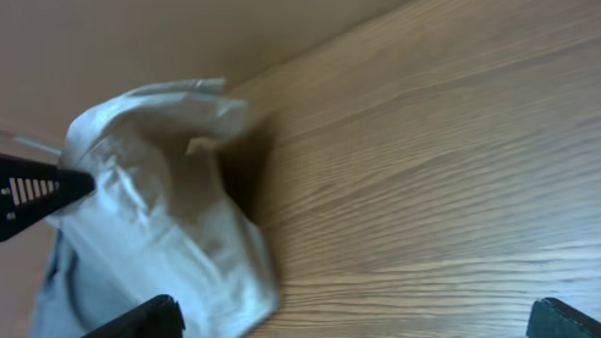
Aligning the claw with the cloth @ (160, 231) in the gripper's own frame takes 20.9 cm to the left and 16.0 cm down.
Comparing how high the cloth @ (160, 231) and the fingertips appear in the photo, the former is higher.
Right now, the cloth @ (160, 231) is 38.7 cm from the gripper tips.
